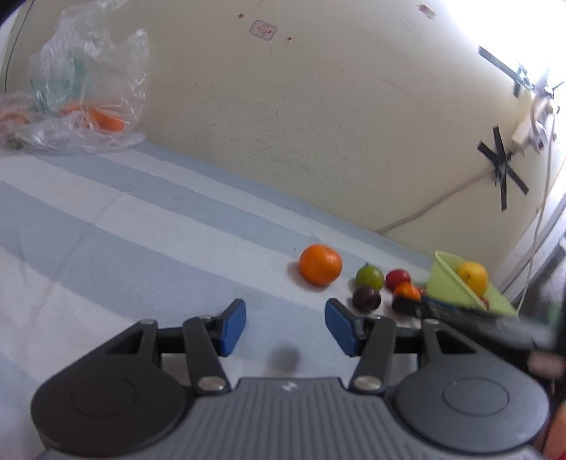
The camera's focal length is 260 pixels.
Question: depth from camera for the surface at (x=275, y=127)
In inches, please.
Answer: approximately 14.1in

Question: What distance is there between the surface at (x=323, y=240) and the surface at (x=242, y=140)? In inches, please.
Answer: approximately 7.5in

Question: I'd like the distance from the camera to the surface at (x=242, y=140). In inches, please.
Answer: approximately 14.4in

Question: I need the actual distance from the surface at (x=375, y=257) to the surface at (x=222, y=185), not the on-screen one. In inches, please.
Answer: approximately 9.0in

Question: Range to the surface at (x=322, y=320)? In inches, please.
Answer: approximately 7.7in

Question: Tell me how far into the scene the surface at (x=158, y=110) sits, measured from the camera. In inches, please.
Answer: approximately 12.7in

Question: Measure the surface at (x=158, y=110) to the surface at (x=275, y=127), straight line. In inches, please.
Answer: approximately 7.2in

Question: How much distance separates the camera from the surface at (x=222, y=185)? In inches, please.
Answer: approximately 12.8in

